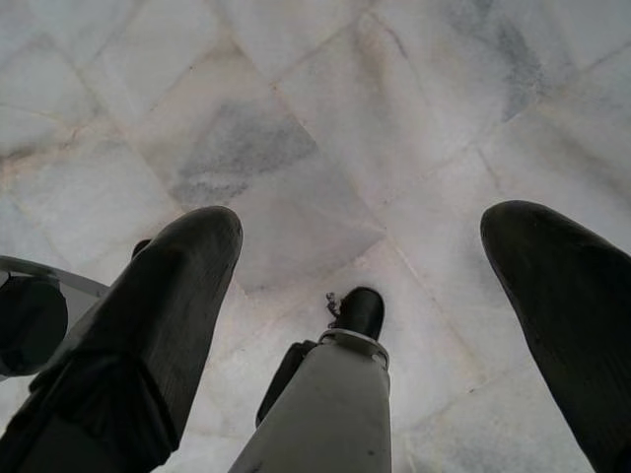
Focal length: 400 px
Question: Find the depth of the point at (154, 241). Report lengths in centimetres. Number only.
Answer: 8.3

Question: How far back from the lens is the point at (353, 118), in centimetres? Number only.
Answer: 63.3

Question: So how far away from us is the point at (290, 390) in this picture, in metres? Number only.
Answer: 0.234

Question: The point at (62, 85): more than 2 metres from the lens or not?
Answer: No

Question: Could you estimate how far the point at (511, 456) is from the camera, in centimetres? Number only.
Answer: 60.6

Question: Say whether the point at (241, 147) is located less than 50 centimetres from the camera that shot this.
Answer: No

